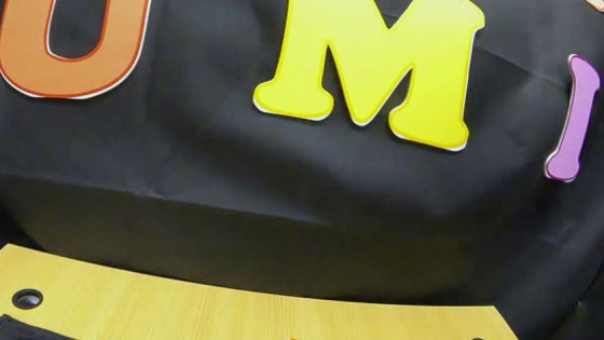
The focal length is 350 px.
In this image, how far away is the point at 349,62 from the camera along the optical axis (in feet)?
1.540

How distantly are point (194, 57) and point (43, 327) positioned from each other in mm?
491

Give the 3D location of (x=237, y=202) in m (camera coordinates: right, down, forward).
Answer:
(-0.095, 0.054, 0.503)

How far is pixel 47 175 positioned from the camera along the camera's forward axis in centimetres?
44.5

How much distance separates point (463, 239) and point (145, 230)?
0.563m

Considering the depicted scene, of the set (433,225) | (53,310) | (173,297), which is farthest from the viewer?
(433,225)

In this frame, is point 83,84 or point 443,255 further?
point 443,255

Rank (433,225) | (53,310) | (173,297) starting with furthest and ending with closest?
(433,225) → (173,297) → (53,310)

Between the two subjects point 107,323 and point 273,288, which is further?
point 273,288

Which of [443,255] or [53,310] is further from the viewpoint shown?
[443,255]

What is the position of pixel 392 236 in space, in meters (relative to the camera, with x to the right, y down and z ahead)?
(0.158, 0.122, 0.567)

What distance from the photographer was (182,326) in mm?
434

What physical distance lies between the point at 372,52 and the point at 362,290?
46.5cm

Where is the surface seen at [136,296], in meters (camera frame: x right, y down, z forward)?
(-0.258, 0.229, 0.468)

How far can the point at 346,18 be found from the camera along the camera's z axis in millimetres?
452

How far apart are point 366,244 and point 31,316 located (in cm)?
55.0

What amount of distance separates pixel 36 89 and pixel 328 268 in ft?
1.965

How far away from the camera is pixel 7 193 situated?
442 millimetres

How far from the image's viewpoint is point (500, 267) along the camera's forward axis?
0.654m

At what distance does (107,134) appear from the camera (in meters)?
0.452

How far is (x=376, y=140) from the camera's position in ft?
1.678

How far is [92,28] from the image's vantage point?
412 mm

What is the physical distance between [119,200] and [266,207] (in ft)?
0.756
